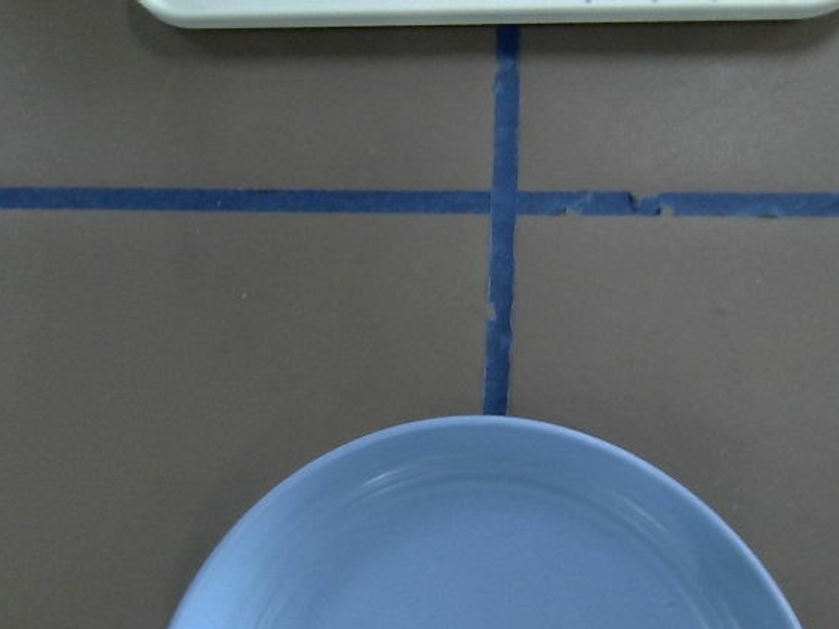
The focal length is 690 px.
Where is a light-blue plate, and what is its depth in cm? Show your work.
Position in the image: (461, 549)
Edges: (205, 564), (759, 564)
Span in the image = 759 - 205 = 554 px
Actual span ≈ 16.9 cm
Distance = focal length · actual span / span in the image = 690 · 16.9 / 554 = 21.0 cm
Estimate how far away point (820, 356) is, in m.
0.24
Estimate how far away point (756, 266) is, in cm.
25.0
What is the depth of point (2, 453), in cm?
25.7
